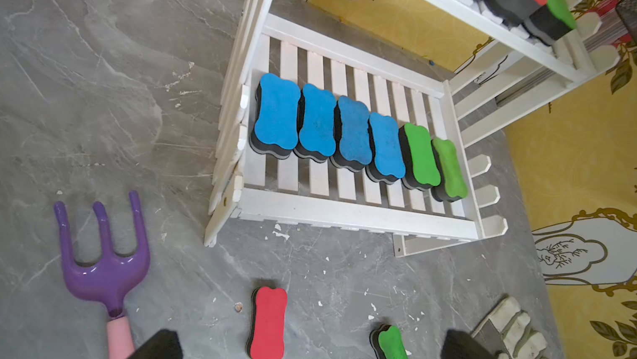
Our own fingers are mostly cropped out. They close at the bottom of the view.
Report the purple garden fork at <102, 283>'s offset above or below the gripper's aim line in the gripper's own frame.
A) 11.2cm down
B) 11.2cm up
A
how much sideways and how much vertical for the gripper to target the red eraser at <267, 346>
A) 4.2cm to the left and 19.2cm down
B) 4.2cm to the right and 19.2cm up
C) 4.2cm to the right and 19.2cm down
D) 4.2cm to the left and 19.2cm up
A
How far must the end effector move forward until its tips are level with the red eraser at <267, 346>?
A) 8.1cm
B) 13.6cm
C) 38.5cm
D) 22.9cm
B
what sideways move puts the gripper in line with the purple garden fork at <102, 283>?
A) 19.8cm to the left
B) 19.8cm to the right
A
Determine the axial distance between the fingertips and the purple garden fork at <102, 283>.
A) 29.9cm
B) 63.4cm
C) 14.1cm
C
